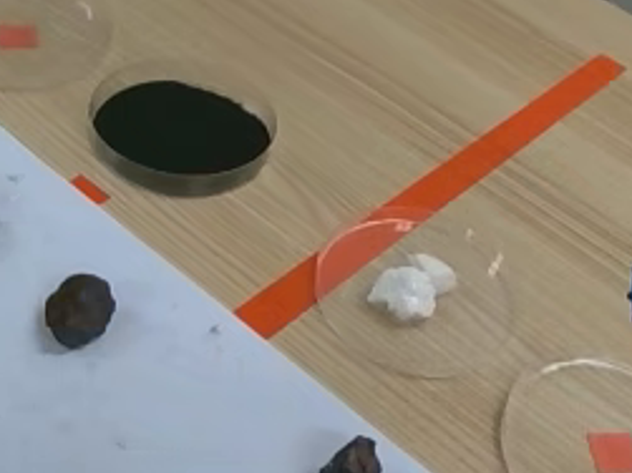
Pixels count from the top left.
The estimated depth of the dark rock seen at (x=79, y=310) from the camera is 0.375 m.
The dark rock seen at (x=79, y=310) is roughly 0.027 m across.
